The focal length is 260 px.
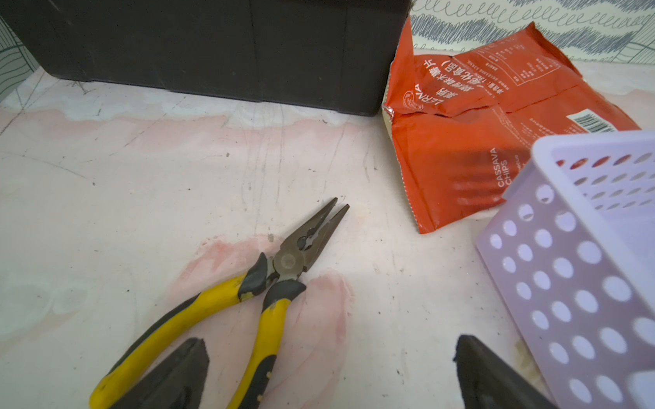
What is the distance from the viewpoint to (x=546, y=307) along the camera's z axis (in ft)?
0.429

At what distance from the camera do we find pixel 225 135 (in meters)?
0.235

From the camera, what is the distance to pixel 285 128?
0.805ft

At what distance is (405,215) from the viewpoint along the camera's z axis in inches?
7.80

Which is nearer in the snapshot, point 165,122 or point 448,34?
point 165,122

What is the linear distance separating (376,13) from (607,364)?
8.65 inches

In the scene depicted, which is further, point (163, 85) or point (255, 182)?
point (163, 85)

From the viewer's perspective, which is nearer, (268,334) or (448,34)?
(268,334)

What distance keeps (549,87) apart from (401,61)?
0.184 metres

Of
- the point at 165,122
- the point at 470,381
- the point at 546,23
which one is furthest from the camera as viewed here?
the point at 546,23

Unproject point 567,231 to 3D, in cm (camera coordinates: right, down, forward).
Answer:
(10.4, 1.1, 11.2)

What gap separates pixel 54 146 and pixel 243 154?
15.0 cm

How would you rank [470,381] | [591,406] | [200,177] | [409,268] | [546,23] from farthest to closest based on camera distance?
[546,23] → [200,177] → [409,268] → [591,406] → [470,381]

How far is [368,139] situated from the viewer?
0.803 feet

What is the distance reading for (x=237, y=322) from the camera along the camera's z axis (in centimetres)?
14.9

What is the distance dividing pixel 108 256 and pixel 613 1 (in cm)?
63.4

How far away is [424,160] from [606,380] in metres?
0.144

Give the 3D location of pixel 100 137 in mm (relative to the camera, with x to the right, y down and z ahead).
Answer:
(-192, -54, 224)

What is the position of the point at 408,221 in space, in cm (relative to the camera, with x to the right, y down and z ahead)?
(6.1, 1.2, 19.5)

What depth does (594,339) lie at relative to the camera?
108mm

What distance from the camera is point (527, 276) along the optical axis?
141 millimetres

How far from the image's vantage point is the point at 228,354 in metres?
0.140

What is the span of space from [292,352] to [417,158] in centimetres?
15.2
